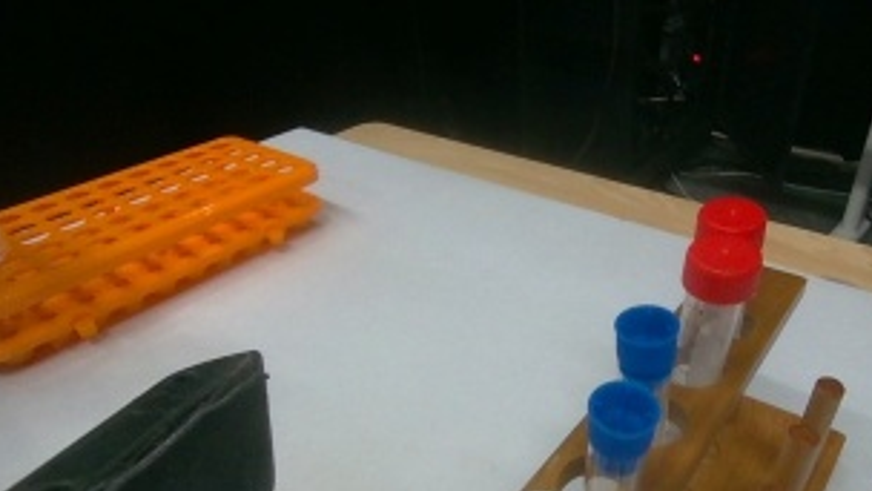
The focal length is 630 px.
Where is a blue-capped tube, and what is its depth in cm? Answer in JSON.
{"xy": [623, 406], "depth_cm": 14.7}
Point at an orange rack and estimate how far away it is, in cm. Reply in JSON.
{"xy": [133, 234], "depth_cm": 38.9}
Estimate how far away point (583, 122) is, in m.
1.590
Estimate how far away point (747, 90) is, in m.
1.797
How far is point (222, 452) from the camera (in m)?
0.073
